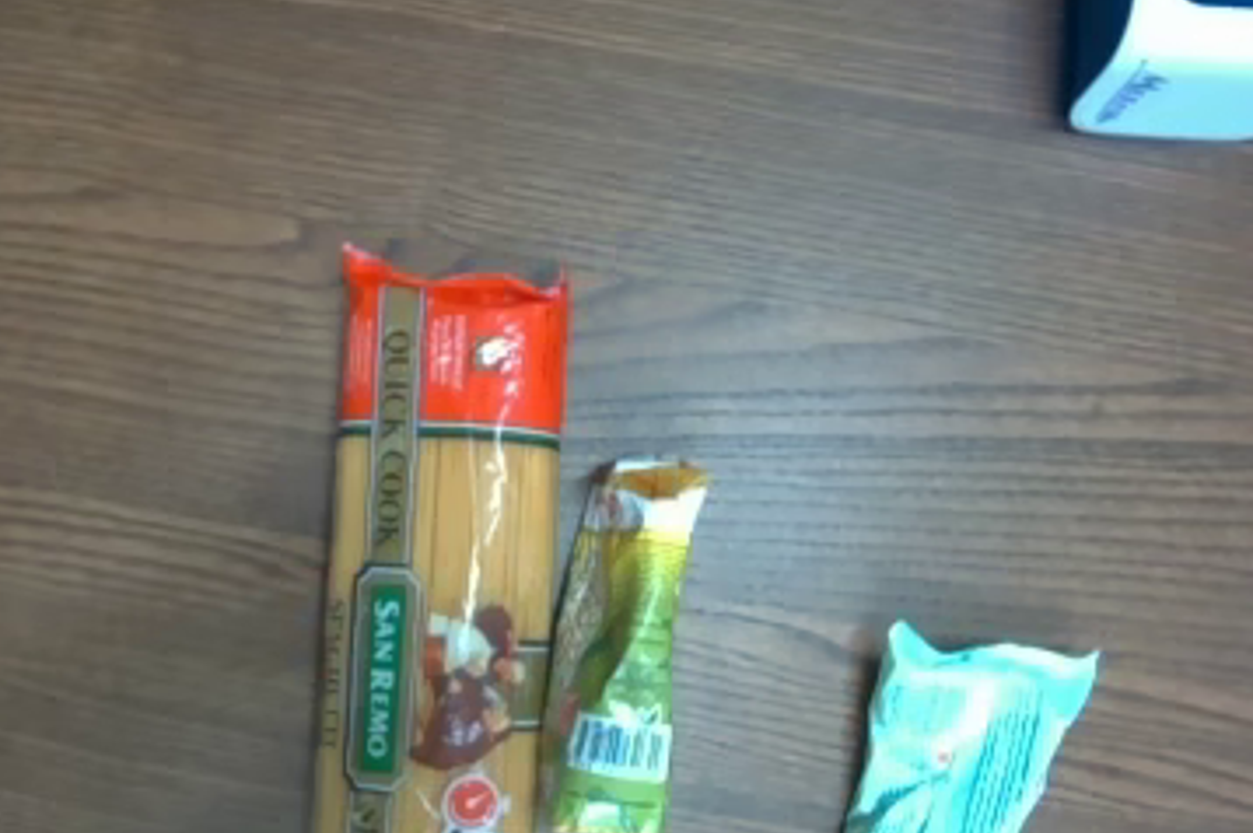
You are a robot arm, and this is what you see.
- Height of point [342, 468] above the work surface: 0.7 inches.
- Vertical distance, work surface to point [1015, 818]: 0.9 inches.
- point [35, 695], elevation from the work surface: 0.0 inches.
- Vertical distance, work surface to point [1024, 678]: 0.9 inches.
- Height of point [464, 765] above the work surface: 1.5 inches.
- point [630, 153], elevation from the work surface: 0.0 inches.
